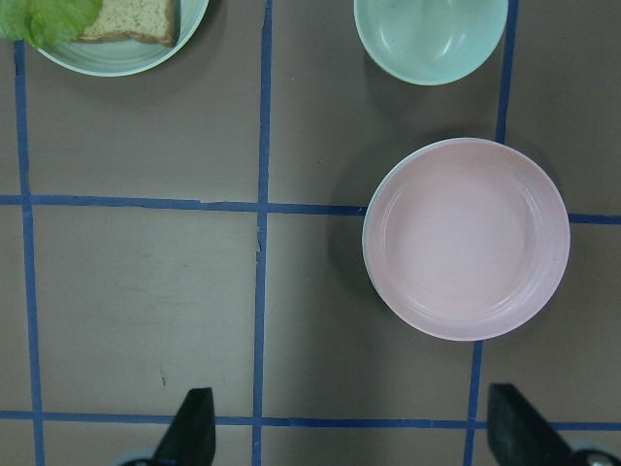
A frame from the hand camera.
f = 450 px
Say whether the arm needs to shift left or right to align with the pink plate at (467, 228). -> I'm going with right.
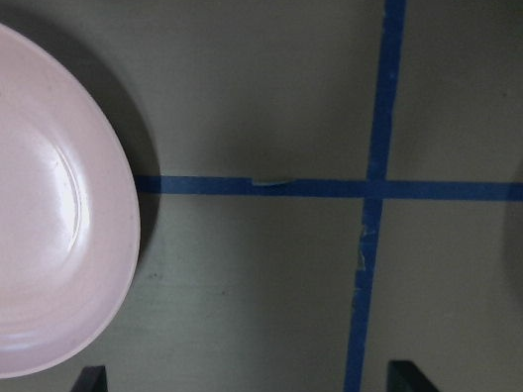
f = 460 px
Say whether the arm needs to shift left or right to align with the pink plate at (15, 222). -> I'm going with left.
